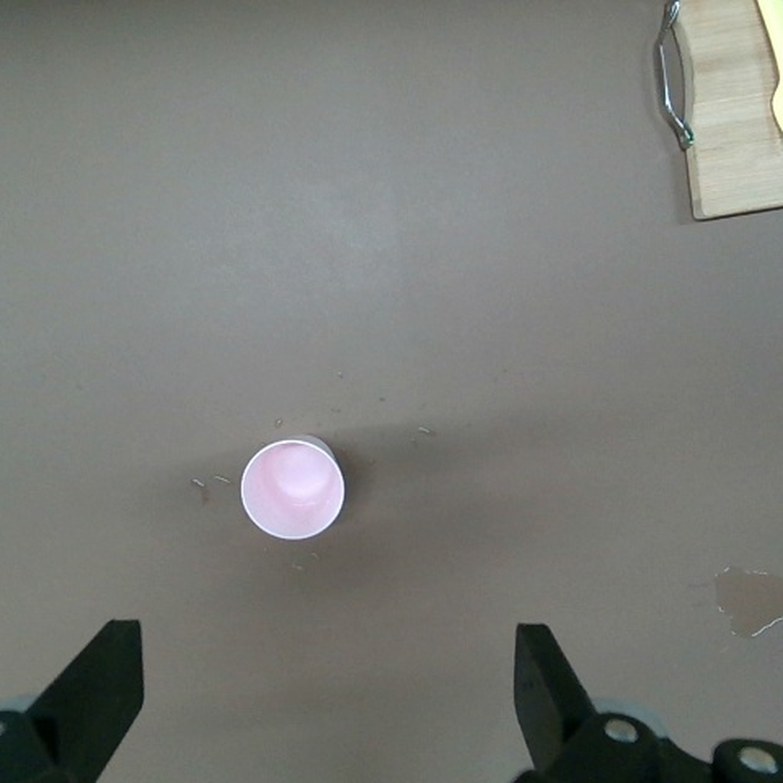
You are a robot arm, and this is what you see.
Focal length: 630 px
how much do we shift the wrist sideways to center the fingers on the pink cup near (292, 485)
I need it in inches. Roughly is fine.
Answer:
2 in left.
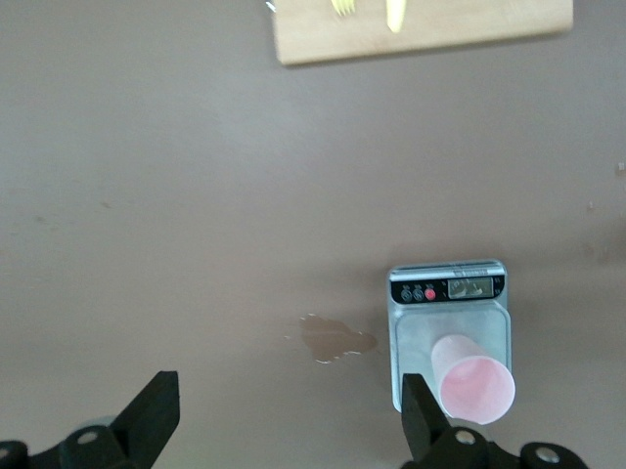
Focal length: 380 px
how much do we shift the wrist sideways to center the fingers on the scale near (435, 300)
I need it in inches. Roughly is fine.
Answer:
6 in right.
